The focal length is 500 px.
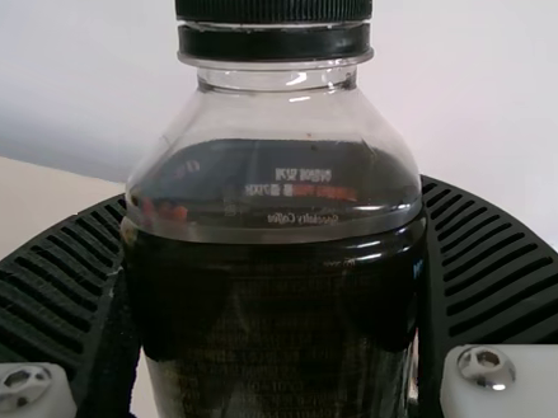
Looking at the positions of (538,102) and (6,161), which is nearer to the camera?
(6,161)

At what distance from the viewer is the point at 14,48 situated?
557mm

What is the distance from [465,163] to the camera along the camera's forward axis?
0.885 meters

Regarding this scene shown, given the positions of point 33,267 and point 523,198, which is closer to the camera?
point 33,267

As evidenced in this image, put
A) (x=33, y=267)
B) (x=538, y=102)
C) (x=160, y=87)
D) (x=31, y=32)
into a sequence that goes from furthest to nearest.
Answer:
1. (x=538, y=102)
2. (x=160, y=87)
3. (x=31, y=32)
4. (x=33, y=267)

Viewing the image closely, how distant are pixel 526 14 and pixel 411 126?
0.230 metres

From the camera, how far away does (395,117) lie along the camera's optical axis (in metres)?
0.757

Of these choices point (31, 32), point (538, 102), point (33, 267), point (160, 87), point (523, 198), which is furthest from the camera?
point (523, 198)

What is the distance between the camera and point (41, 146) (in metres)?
0.678

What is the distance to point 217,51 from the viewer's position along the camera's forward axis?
0.090 meters

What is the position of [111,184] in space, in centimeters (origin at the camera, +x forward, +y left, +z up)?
(71.6, 23.4, 3.5)

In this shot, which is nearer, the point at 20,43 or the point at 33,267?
the point at 33,267

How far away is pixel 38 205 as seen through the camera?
617 mm

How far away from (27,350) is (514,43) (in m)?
0.762

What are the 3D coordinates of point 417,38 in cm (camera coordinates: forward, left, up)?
(65.7, -19.0, 23.4)

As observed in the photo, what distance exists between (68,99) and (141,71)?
9.7cm

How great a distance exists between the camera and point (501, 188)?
977 millimetres

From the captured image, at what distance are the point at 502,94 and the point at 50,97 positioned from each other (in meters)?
0.655

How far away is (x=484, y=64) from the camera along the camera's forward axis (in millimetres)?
705

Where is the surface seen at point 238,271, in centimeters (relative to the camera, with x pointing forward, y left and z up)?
(8.4, 0.7, -1.0)

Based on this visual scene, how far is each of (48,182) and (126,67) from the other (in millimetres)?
175

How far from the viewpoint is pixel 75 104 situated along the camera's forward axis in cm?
64.1

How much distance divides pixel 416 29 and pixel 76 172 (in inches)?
20.38
